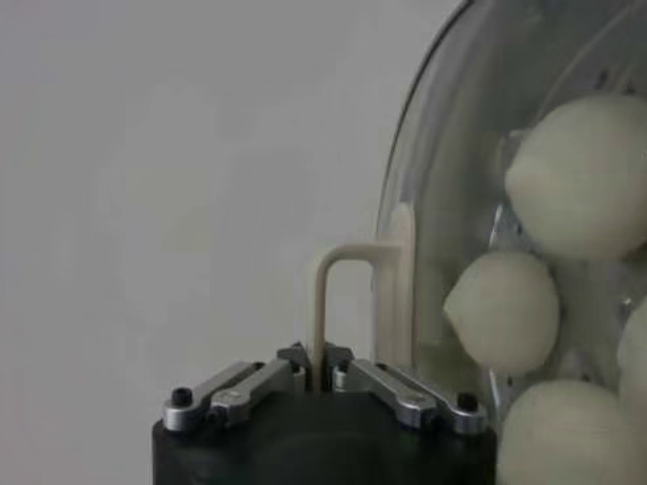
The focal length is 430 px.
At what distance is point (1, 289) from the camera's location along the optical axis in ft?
1.544

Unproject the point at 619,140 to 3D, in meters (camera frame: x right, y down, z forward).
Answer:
(0.130, -0.045, 0.198)

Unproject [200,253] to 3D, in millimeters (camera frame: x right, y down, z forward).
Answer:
(-143, 13, 495)

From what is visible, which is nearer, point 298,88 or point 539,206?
point 539,206

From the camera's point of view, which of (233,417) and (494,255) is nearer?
(233,417)

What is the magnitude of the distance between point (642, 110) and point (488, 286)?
0.119m

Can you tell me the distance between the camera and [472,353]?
11.10 inches

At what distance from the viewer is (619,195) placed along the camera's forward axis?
197mm

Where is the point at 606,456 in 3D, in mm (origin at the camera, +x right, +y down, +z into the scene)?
(107, 81, 169)

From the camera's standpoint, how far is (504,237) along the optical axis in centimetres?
29.4

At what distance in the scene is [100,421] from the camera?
481mm

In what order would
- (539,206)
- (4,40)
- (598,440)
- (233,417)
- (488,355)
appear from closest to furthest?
(233,417) → (598,440) → (539,206) → (488,355) → (4,40)

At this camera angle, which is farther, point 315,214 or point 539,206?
point 315,214

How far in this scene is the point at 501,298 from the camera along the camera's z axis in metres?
0.265

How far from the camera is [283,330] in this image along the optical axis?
50.7 cm

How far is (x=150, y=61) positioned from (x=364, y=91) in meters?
0.250

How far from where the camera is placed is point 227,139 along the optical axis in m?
0.498

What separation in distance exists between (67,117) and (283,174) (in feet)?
0.842

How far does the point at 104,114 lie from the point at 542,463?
1.683ft

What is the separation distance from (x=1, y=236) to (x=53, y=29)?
0.244 metres

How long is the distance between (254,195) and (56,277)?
24.7 centimetres

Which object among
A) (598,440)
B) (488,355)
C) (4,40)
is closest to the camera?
(598,440)

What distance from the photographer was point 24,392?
47.1cm
